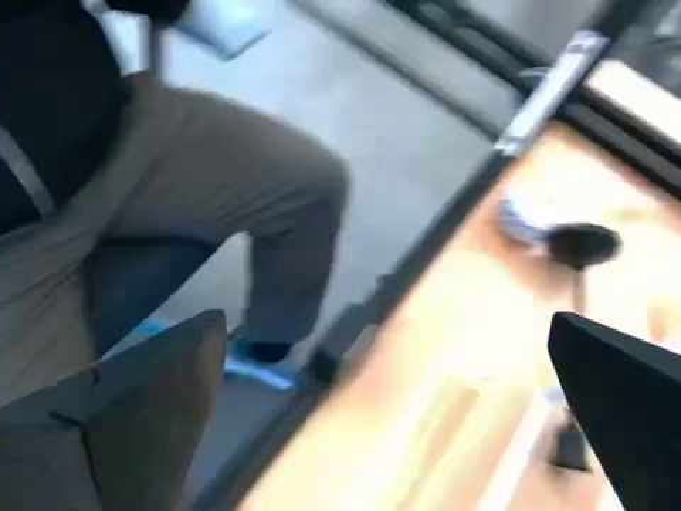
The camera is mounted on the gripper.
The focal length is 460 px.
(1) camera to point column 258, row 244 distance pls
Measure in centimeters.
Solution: 78.8 centimeters, roughly.
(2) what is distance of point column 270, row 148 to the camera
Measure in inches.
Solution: Looks like 28.0 inches.
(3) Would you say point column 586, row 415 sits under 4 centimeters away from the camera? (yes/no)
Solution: no
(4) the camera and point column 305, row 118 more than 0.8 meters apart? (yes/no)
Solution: yes
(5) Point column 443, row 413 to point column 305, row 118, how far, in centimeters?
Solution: I get 132.4 centimeters.
